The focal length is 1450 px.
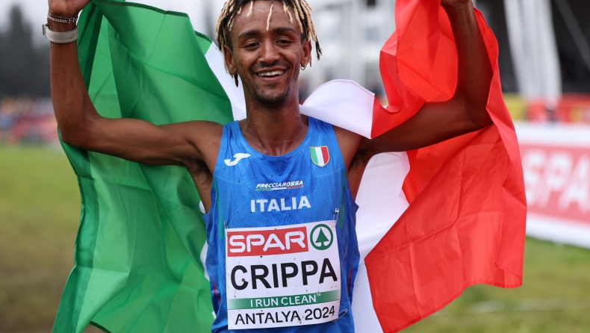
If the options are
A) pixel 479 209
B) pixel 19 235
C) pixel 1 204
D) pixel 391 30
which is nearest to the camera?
pixel 479 209

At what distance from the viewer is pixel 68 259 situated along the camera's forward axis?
1805 centimetres

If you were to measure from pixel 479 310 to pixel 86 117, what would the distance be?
819 centimetres

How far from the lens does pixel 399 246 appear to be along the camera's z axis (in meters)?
6.51

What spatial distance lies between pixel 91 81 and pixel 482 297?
27.5ft

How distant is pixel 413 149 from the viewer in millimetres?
6118

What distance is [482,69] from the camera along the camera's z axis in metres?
5.54

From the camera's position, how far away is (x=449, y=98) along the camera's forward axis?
6231mm

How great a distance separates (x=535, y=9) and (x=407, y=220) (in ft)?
79.8

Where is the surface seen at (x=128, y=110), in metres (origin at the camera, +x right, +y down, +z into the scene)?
(-0.74, -0.25, 6.42)

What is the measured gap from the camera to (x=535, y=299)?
1384 cm

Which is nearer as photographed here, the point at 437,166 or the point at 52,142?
the point at 437,166

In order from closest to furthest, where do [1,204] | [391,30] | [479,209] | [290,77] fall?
[290,77] < [479,209] < [1,204] < [391,30]

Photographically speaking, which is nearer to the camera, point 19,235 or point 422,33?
point 422,33

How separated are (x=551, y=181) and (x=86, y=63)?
12488mm

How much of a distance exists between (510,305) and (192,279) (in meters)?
7.14

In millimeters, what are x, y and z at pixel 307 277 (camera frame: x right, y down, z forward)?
(45, 403, 5280)

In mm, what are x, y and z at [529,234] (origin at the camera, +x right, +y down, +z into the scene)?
(3071, 897, 19105)

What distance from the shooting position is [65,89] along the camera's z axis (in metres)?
5.44

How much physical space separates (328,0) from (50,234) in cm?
2523

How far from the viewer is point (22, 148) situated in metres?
35.8

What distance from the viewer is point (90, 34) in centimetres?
619

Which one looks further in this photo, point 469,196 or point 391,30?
point 391,30
